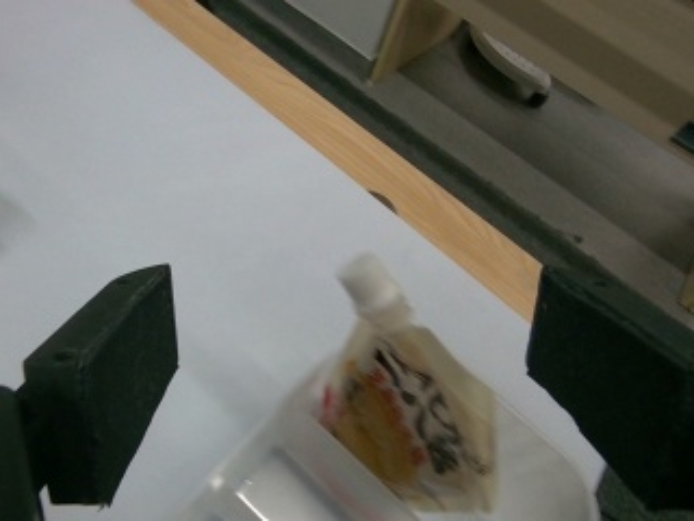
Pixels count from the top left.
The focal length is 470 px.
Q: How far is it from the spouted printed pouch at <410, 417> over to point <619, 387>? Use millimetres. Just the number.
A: 143
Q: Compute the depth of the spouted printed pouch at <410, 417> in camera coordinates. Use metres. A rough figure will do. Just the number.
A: 0.21
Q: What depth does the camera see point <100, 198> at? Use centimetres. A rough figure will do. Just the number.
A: 34
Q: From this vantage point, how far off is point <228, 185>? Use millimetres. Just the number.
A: 380
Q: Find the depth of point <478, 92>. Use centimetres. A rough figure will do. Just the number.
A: 174
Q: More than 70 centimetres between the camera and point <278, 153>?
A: no
